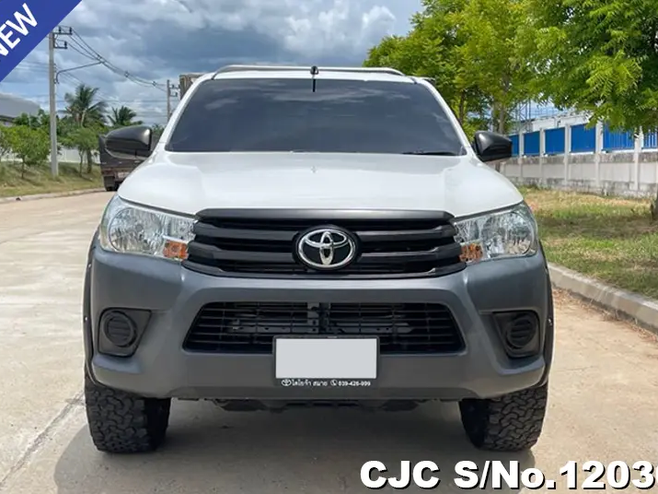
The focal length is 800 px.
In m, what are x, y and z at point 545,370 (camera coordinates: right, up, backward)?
(0.83, -0.47, -3.06)

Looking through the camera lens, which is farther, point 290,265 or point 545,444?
point 545,444

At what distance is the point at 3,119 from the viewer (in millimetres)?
67491

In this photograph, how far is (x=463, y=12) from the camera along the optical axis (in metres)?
26.6

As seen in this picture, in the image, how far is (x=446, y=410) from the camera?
4180mm

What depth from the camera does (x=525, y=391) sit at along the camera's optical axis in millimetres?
3244

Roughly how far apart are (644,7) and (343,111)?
7.72 metres

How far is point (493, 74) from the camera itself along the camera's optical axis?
71.2 ft

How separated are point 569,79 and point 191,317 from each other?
9484 millimetres

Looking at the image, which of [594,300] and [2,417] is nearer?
[2,417]

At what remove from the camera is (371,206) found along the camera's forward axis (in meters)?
2.90

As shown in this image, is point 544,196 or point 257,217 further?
point 544,196

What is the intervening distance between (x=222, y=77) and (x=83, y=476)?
2.40m

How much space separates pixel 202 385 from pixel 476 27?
67.1 ft

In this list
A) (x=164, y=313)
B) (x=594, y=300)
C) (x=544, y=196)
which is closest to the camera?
(x=164, y=313)

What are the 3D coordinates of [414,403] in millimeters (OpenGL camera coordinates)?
(345, -628, -3230)

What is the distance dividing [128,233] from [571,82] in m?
9.38

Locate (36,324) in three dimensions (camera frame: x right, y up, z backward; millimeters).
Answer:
(-2256, -600, -6222)

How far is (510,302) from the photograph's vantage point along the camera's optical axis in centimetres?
289

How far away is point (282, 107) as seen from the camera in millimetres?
4328

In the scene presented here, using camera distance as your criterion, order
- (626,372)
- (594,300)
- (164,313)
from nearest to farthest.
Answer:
(164,313), (626,372), (594,300)

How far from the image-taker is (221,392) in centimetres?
287

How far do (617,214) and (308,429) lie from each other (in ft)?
36.7
